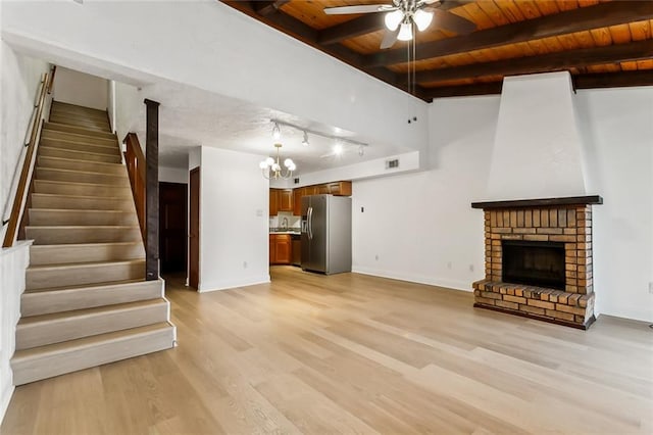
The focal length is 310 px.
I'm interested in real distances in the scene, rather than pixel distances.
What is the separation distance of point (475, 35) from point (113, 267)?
4788 mm

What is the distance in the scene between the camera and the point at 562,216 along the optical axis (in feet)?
12.7

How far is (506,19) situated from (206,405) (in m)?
4.56

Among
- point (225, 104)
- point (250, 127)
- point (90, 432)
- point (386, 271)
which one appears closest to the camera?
point (90, 432)

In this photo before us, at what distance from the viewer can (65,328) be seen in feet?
8.68

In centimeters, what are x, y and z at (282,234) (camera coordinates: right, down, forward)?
(-119, 45, 847)

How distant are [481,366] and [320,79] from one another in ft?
11.4

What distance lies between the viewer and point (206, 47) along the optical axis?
296 centimetres

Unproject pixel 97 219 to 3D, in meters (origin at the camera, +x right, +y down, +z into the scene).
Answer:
(-2.90, 0.02, 3.99)

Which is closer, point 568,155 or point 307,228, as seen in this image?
point 568,155

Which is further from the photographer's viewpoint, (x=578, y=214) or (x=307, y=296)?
(x=307, y=296)

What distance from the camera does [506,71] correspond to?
422cm

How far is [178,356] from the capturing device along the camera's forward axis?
9.16ft

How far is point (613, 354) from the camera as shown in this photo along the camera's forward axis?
285cm

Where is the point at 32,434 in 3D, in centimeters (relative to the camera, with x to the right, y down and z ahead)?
(-166, 122, 178)

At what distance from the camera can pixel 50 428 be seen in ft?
6.00

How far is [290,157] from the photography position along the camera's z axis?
635 centimetres

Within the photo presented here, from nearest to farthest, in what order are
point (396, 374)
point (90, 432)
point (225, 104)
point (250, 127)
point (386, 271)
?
point (90, 432) → point (396, 374) → point (225, 104) → point (250, 127) → point (386, 271)

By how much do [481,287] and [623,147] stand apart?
8.18 ft

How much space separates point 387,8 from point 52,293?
366cm

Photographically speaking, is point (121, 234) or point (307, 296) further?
point (307, 296)

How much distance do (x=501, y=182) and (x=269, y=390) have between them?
396cm

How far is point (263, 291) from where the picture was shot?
17.3 ft
